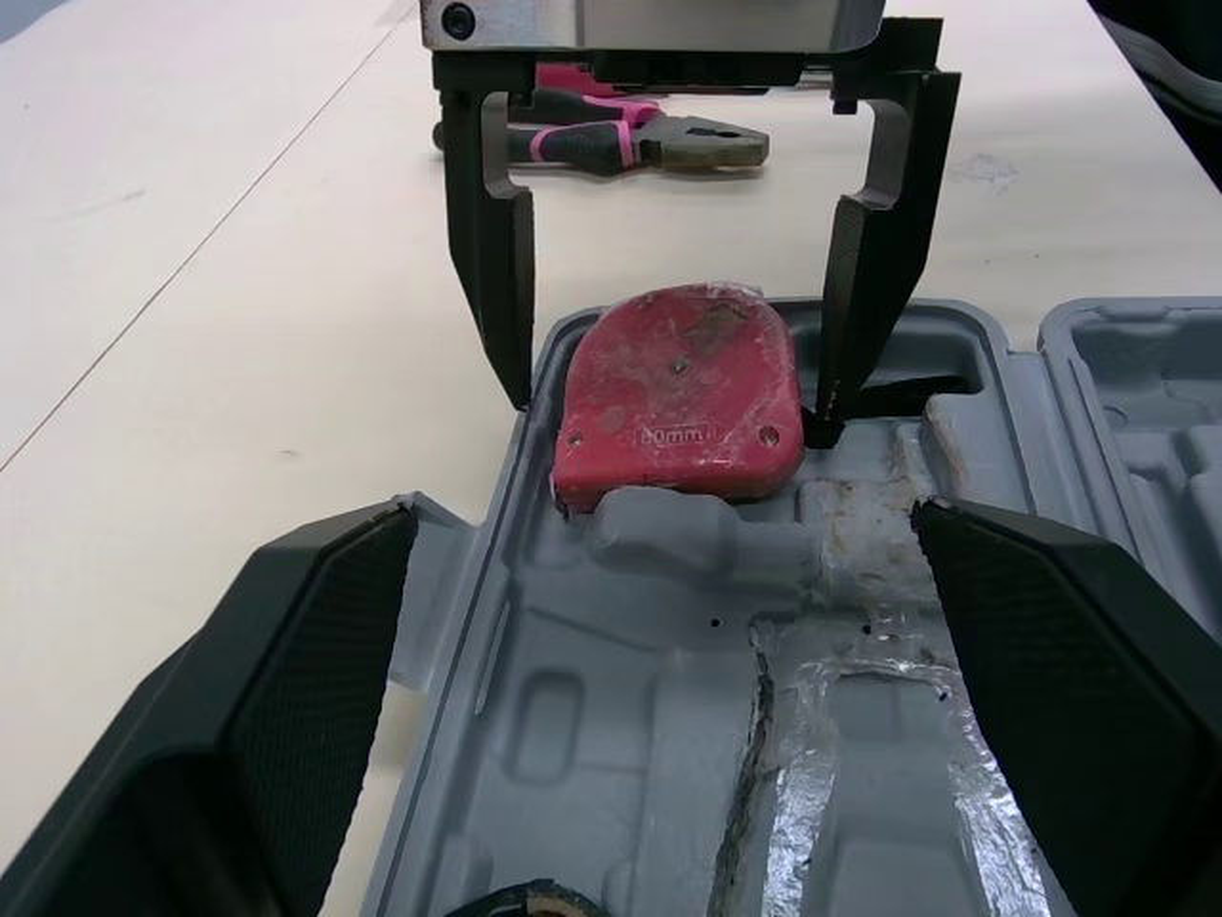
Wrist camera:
Question: check: width of the red tape measure at (674, 390) < 2.6 cm? True or false?
Answer: false

Question: Camera-to-red tape measure at (674, 390) range? Reply in plain English.
Answer: Depth: 18.0 cm.

